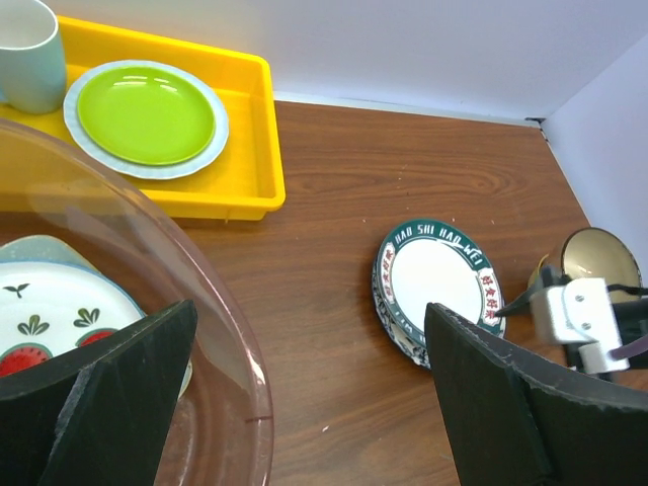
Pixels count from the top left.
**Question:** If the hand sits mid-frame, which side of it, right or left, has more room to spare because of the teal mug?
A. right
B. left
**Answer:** A.

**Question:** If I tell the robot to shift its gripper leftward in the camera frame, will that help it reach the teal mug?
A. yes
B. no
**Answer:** A.

